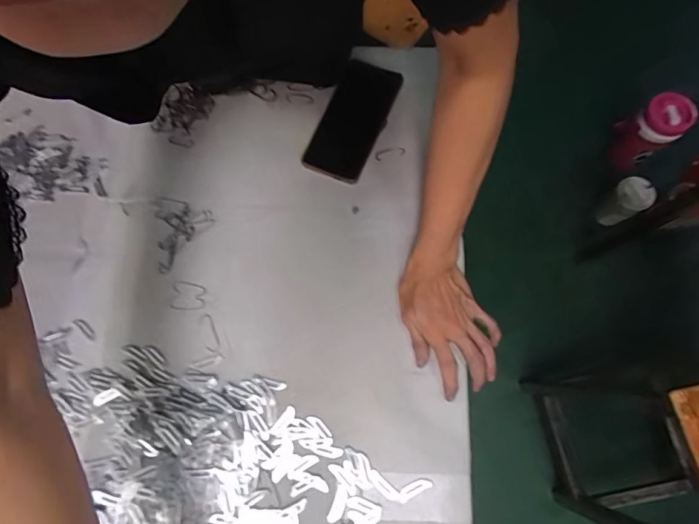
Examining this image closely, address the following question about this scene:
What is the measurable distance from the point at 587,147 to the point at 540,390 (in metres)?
0.777

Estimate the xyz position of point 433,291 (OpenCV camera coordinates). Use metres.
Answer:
(0.091, 0.033, 0.493)

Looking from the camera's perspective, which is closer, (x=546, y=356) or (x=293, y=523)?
(x=293, y=523)

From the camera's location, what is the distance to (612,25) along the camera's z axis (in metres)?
1.601

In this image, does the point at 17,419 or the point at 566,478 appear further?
the point at 566,478

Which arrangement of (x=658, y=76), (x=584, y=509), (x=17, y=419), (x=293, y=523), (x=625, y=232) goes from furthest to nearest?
(x=658, y=76) → (x=625, y=232) → (x=584, y=509) → (x=293, y=523) → (x=17, y=419)

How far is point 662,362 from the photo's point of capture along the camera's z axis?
1.141 meters

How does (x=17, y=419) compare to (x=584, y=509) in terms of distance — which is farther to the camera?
(x=584, y=509)

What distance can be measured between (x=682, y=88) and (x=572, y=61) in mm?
341

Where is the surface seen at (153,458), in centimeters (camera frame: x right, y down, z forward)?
(-21.1, 21.2, 47.8)

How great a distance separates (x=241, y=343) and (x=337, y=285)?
0.130 m

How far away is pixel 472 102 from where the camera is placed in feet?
1.218

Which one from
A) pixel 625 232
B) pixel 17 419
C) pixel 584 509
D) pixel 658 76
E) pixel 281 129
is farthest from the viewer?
pixel 658 76

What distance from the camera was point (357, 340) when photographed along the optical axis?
20.67 inches

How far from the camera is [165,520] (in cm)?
46.5

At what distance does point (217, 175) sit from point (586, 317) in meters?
1.182

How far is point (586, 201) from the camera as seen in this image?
140.9cm

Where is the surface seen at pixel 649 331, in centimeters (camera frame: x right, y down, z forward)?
(79.6, 18.4, 119.6)

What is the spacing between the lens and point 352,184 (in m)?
0.555

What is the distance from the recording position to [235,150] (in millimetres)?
578

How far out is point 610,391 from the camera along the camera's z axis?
1.179m

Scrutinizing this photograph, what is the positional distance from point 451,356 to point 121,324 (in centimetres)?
38.3

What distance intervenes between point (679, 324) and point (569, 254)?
1.211 ft
